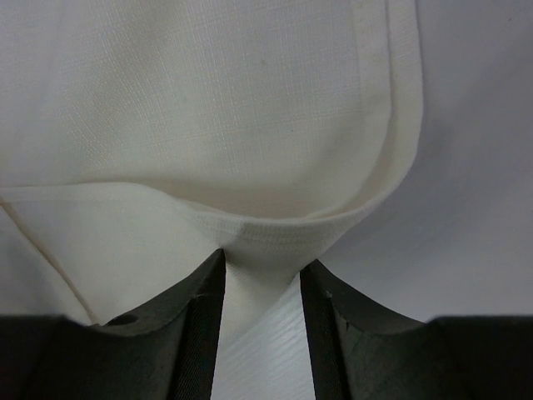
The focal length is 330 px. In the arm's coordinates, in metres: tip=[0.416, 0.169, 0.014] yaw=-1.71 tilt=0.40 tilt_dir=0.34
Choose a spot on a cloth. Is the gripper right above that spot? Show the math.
Cloth: at (175, 131)
Spot straight below the gripper: (260, 246)
Error right in the image: about -0.034 m
Error up in the image: about 0.052 m
Image right, in the arm's axes = (cos(yaw), sin(yaw)) = (cos(-1.71), sin(-1.71)) = (-0.139, -0.990)
Image up, in the arm's axes = (-sin(yaw), cos(yaw)) = (0.990, -0.139)
Move = error right * image right + error up * image up = -0.034 * (-0.139, -0.990) + 0.052 * (0.990, -0.139) = (0.056, 0.026) m
Goal = tip + move = (0.416, 0.169) + (0.056, 0.026) = (0.472, 0.195) m
Length of the move = sqrt(0.056^2 + 0.026^2) = 0.062 m
Lined up (within 0.02 m)? 0.062 >= 0.02, so no
